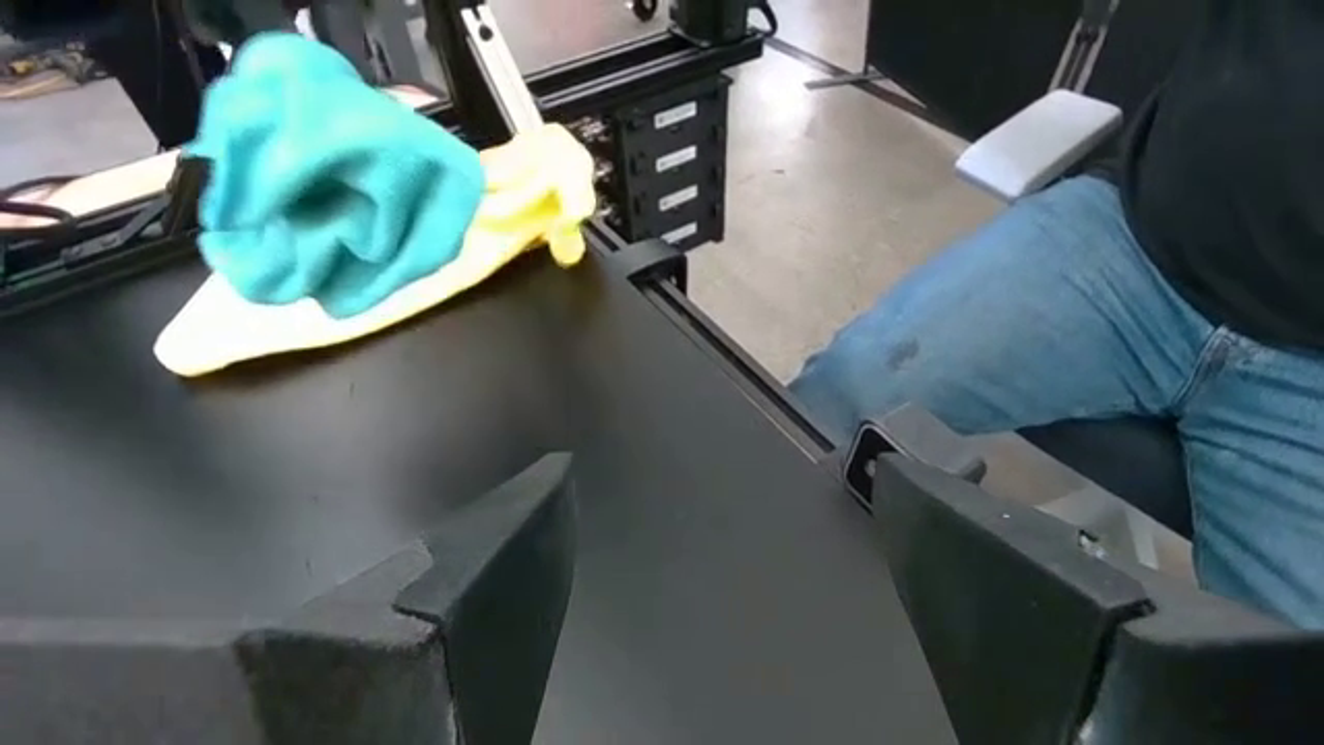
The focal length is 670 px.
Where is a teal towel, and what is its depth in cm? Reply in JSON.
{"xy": [338, 205], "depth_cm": 25.7}
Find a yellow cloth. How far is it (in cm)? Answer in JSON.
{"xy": [228, 330], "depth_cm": 37.3}
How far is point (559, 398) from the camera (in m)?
0.35
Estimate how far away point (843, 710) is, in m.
0.24
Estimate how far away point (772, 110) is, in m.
2.27
